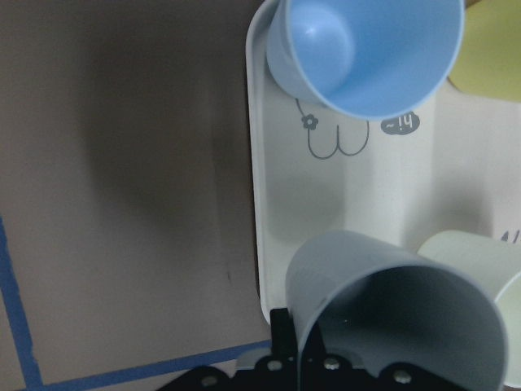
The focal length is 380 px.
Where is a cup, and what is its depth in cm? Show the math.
Location: (369, 59)
Endpoints: (267, 59), (454, 59)
Apparent span = 454 - 267 = 187 px
Actual span: about 9.5 cm
Distance = focal length * actual span / apparent span = 380 * 9.5 / 187 = 19.3 cm
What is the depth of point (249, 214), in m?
0.244
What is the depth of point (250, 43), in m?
0.220
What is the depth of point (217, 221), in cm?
24.1
